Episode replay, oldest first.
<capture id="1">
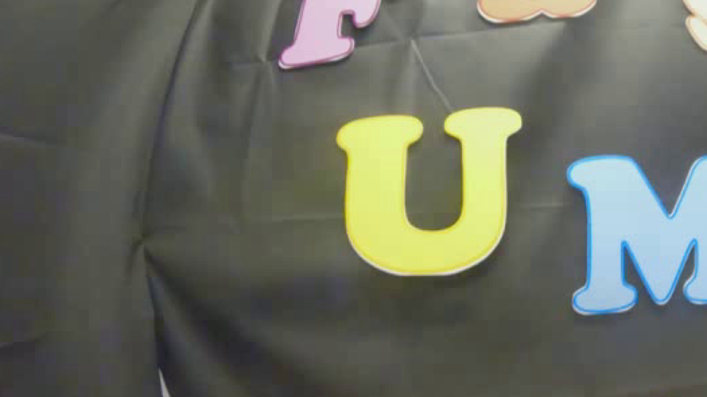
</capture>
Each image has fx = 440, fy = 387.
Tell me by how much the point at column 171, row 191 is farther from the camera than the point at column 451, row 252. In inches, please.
11.4
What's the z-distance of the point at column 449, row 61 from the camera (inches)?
33.6
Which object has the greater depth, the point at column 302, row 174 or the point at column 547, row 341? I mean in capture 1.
point at column 302, row 174
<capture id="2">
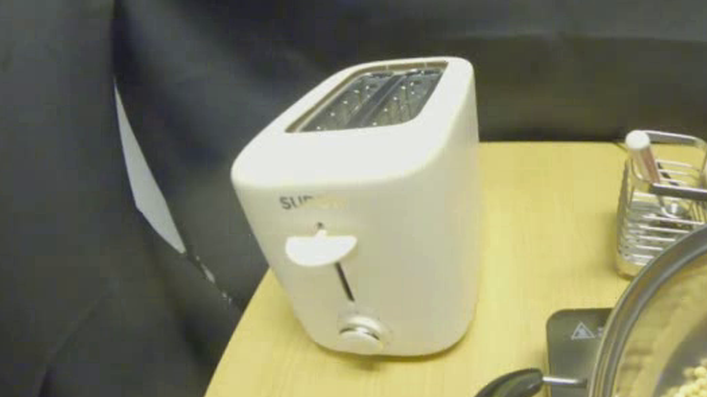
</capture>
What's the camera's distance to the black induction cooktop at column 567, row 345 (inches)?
9.0
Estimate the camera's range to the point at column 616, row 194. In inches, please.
16.7
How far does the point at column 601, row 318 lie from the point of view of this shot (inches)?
9.3
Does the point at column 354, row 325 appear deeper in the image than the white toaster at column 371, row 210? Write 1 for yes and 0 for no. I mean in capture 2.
1
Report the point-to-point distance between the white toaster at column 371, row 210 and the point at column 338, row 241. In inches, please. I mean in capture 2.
1.3
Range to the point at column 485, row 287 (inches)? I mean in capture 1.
29.1
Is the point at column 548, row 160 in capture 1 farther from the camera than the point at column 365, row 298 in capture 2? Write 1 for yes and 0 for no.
1
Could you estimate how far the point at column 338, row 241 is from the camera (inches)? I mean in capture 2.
10.2
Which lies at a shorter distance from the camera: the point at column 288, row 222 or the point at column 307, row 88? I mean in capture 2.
point at column 288, row 222
